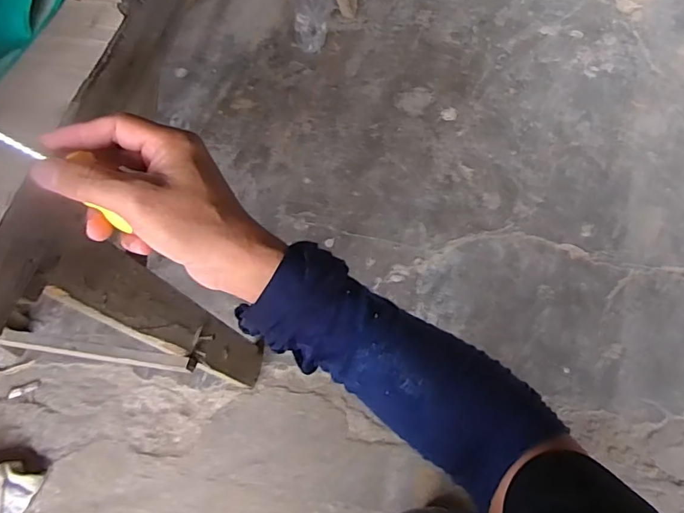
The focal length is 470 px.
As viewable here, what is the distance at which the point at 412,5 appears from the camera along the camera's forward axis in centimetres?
95.0

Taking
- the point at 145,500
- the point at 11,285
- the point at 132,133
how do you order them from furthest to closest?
the point at 145,500, the point at 11,285, the point at 132,133

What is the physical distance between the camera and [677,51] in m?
0.82

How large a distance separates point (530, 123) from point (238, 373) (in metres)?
0.64

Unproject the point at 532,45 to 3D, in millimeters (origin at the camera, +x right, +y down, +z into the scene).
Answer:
(386, -428, 870)

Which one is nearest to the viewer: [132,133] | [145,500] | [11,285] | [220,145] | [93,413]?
[132,133]

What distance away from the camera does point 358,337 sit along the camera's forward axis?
30.3 centimetres

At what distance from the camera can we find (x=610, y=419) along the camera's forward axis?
63.7cm

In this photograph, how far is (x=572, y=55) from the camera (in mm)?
848

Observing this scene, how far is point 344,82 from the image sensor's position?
903mm

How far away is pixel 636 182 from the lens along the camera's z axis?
74.6 cm

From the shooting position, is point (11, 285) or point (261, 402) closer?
point (11, 285)

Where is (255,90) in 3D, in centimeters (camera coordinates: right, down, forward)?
(-16.6, -33.3, 92.7)

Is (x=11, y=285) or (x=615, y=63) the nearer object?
(x=11, y=285)

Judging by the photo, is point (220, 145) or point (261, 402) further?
point (220, 145)

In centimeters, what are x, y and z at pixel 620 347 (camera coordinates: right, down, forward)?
(40.8, 13.1, 65.9)

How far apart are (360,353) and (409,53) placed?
2.533 feet

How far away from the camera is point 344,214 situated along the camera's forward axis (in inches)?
31.72

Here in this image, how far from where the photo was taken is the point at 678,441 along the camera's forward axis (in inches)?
24.42

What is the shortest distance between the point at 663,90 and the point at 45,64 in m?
0.95

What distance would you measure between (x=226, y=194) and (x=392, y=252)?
51.0 cm

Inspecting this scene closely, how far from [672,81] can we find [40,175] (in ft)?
3.27
